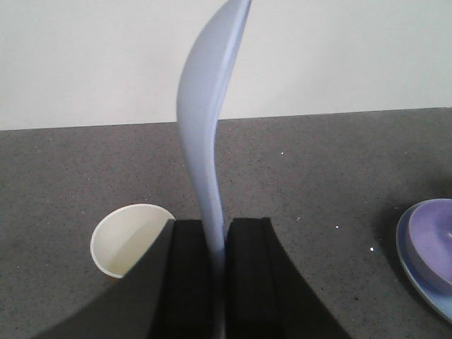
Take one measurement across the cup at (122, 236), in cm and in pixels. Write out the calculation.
Actual span ≈ 8.4 cm
Opposite edges: (97, 265), (150, 205)
Apparent span = sqrt((150 - 97)^2 + (265 - 205)^2) = 80 px
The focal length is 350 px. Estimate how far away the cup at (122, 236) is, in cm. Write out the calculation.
Depth = focal length * actual span / apparent span = 350 * 8.4 / 80 = 36.8 cm
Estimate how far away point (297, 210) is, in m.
0.56
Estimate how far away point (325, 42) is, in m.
0.66
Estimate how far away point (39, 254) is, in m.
0.49
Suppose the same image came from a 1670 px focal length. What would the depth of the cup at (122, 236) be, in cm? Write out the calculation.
Depth = focal length * actual span / apparent span = 1670 * 8.4 / 80 = 175.3 cm
